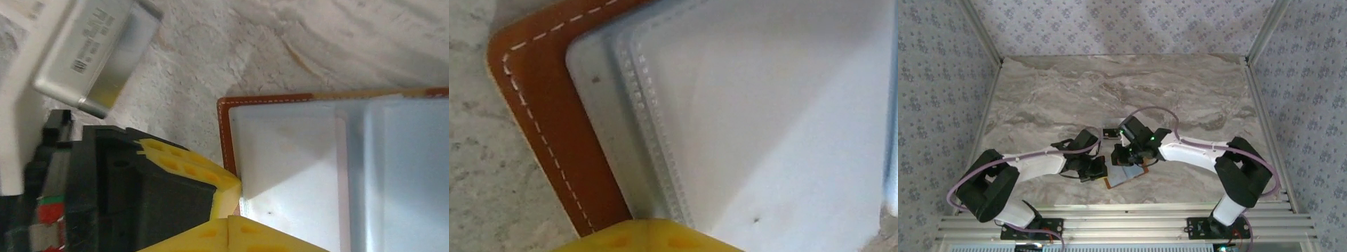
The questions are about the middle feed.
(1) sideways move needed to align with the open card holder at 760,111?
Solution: I'd say 22 millimetres to the right.
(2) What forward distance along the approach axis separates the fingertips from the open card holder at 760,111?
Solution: Still 7 millimetres.
